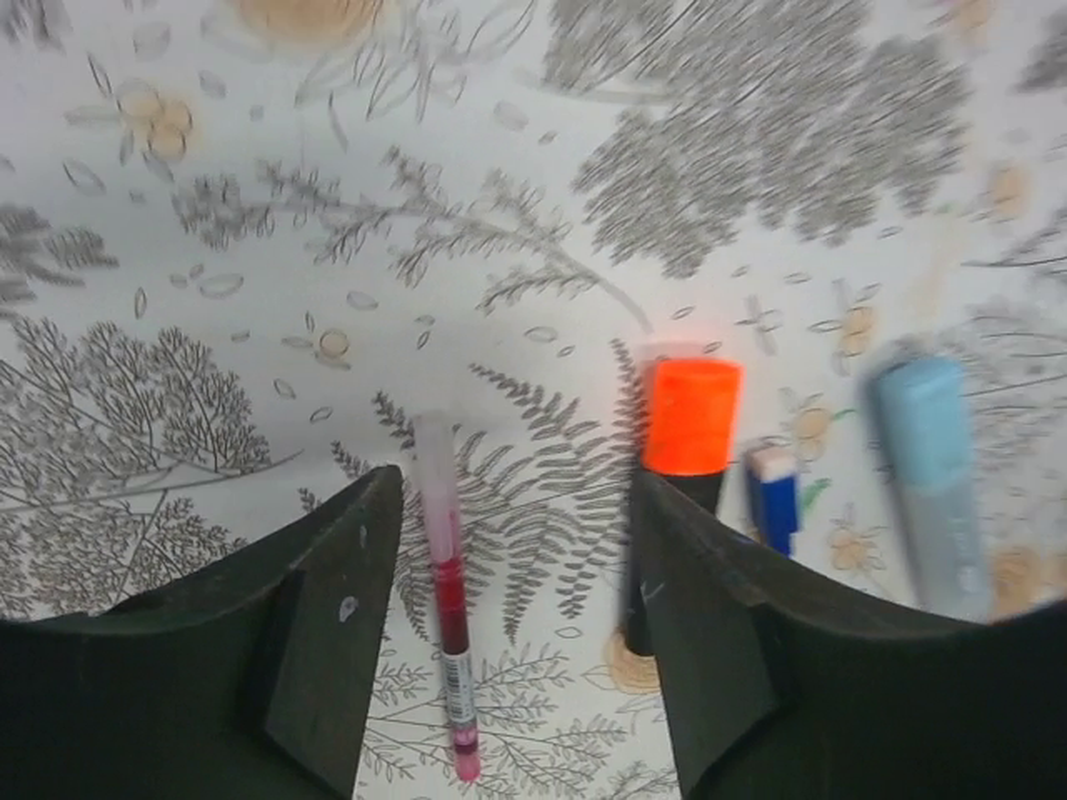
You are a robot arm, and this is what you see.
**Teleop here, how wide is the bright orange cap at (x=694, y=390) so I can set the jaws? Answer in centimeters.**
It's about 2.5 centimeters across.

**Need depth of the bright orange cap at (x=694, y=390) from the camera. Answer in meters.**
About 0.191 meters.

